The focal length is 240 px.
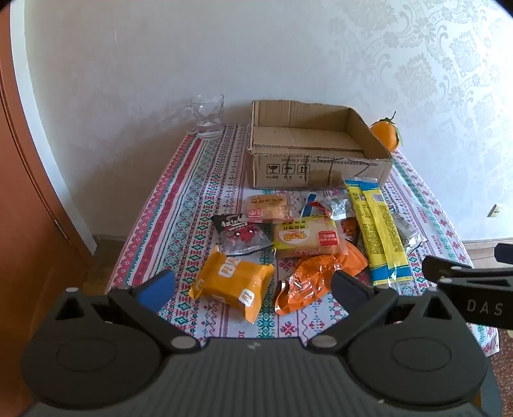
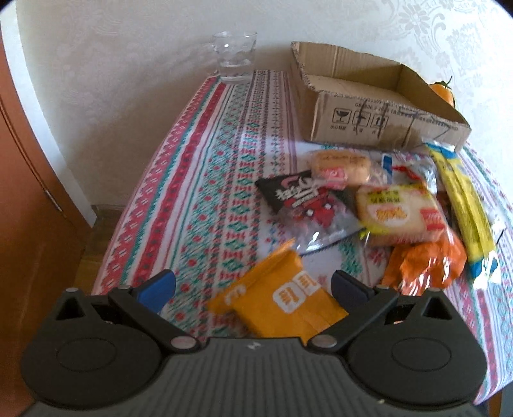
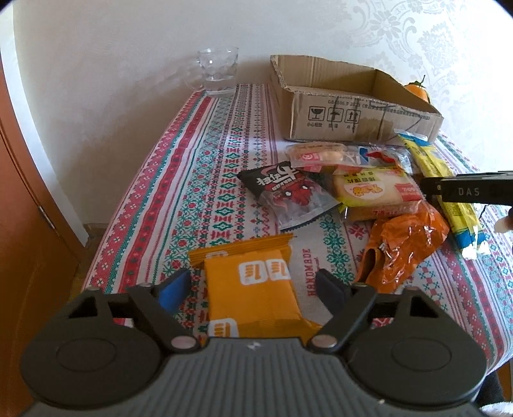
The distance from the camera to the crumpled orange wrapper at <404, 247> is 162 mm.
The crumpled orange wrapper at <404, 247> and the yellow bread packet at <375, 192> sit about 56 mm from each other.
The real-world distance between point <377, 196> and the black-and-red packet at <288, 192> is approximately 79 mm.
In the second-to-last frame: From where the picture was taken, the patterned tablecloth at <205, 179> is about 234 mm away.
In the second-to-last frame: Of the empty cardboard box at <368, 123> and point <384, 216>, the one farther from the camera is the empty cardboard box at <368, 123>.
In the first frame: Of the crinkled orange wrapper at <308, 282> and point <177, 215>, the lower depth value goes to the crinkled orange wrapper at <308, 282>.
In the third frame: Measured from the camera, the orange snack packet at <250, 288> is 123 mm away.
